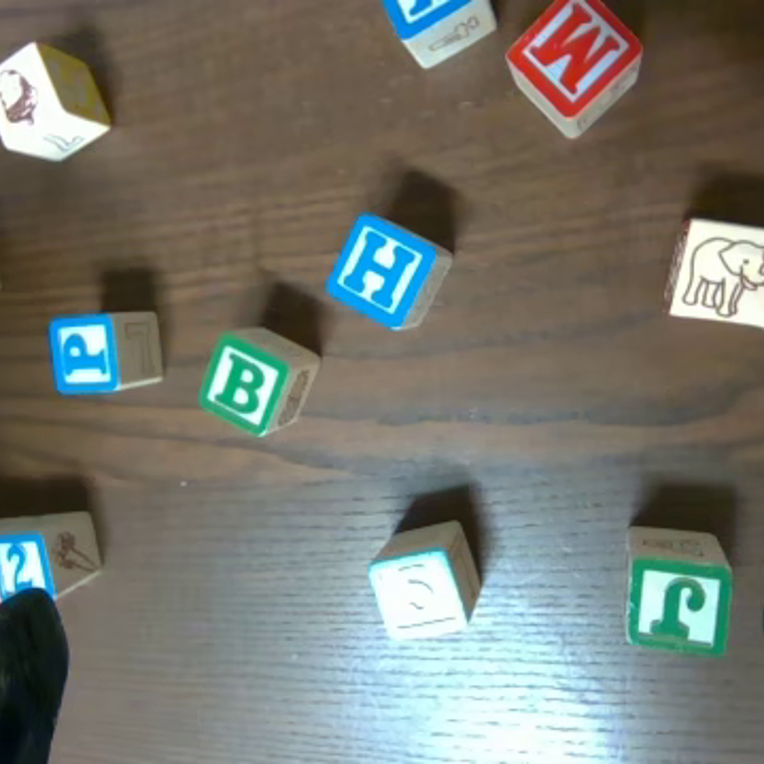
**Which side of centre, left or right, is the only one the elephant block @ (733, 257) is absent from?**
left

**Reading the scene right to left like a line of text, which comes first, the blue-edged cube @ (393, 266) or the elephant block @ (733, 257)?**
the elephant block

